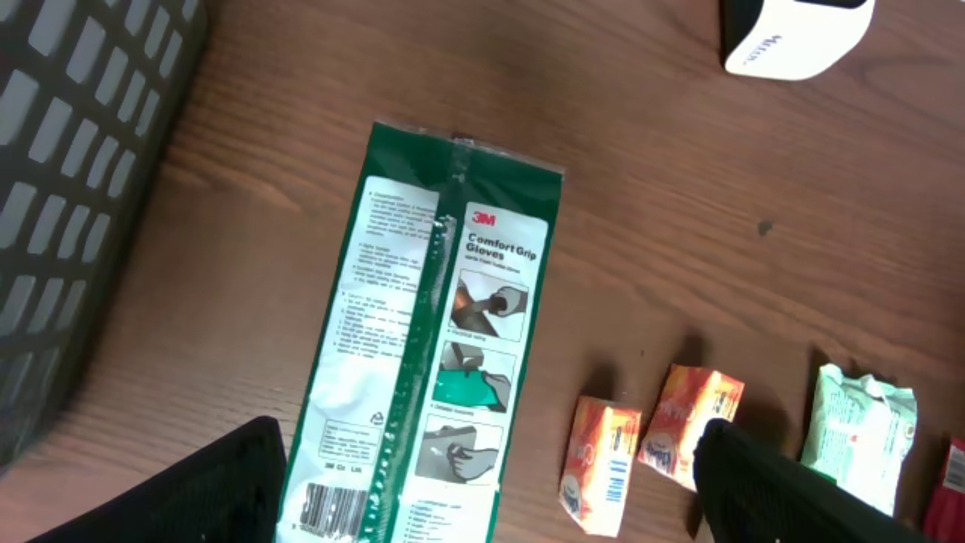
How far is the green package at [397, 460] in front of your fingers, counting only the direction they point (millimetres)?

152

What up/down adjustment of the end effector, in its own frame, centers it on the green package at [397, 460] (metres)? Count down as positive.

0.169

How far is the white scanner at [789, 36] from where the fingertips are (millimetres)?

398

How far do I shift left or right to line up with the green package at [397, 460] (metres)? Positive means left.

0.055

